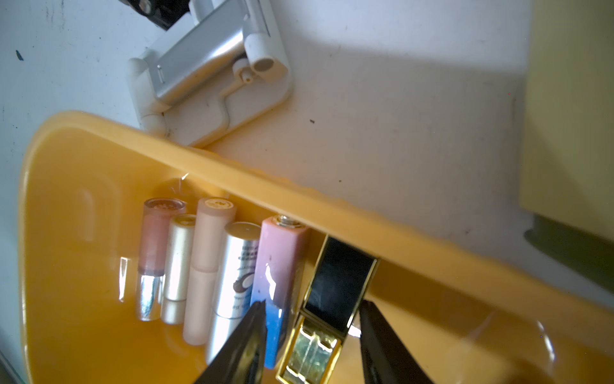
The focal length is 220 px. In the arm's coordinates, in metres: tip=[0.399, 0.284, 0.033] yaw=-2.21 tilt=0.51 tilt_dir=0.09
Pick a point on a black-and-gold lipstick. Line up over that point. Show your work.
Black-and-gold lipstick: pixel (334, 292)
Going straight down, the gripper lands at: (312, 309)
Offset right in the image ≈ 0.010 m
Offset up in the image ≈ 0.010 m
Image right, in the arm's axes = (cos(yaw), sin(yaw)) = (cos(-2.21), sin(-2.21)) = (-0.597, -0.803)
Image up, in the arm's axes = (-sin(yaw), cos(yaw)) = (0.803, -0.597)
Move = offset right * image right + offset up * image up = 0.010 * (-0.597, -0.803) + 0.010 * (0.803, -0.597) = (0.002, -0.014) m
Target = tip + move = (0.399, 0.284) + (0.002, -0.014) = (0.401, 0.270) m
Distance to move = sqrt(0.002^2 + (-0.014)^2) = 0.014 m
Lined up to begin with (within 0.02 m)? 0.014 < 0.02, so yes
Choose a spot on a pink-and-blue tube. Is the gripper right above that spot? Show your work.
Pink-and-blue tube: pixel (282, 263)
Going straight down, the gripper lands at: (312, 309)
Offset right in the image ≈ -0.015 m
Offset up in the image ≈ 0.019 m
Image right, in the arm's axes = (cos(yaw), sin(yaw)) = (cos(-2.21), sin(-2.21)) = (-0.597, -0.803)
Image up, in the arm's axes = (-sin(yaw), cos(yaw)) = (0.803, -0.597)
Move = offset right * image right + offset up * image up = -0.015 * (-0.597, -0.803) + 0.019 * (0.803, -0.597) = (0.024, 0.001) m
Target = tip + move = (0.399, 0.284) + (0.024, 0.001) = (0.423, 0.285) m
Distance to move = sqrt(0.024^2 + 0.001^2) = 0.024 m
Lined up (within 0.02 m)? 0.024 >= 0.02, so no
